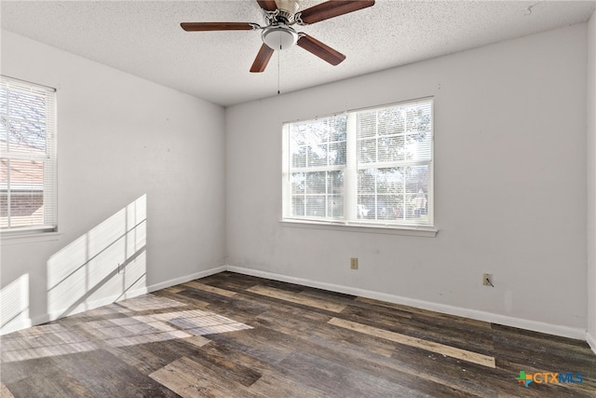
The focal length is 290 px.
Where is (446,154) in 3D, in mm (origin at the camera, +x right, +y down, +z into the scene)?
(1520, -457, 2982)

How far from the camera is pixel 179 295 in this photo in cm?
355

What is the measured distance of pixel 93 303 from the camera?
3121 millimetres

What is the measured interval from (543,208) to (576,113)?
828 millimetres

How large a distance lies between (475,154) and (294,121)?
2.22 m

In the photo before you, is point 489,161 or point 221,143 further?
point 221,143

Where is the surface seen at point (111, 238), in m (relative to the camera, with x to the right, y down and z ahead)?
(-2.09, 0.44, 3.27)

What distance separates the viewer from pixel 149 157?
367 cm

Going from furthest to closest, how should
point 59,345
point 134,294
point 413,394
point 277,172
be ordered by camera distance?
point 277,172 > point 134,294 > point 59,345 > point 413,394

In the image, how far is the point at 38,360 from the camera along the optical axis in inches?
84.1

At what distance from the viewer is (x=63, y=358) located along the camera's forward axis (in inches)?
85.0

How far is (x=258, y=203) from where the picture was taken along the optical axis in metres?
4.37

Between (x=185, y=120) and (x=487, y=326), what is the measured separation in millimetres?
4249

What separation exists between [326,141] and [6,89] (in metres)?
3.20

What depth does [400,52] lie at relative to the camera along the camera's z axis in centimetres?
290

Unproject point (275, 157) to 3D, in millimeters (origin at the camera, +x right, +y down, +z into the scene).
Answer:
(-328, -603, 4195)

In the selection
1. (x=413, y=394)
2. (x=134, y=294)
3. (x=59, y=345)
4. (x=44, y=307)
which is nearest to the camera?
(x=413, y=394)

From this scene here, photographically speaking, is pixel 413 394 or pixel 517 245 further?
pixel 517 245

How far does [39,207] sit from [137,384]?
205 cm

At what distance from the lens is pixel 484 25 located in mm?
2455

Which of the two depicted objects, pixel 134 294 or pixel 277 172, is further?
pixel 277 172

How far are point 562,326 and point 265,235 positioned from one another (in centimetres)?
331

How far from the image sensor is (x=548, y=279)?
2537mm
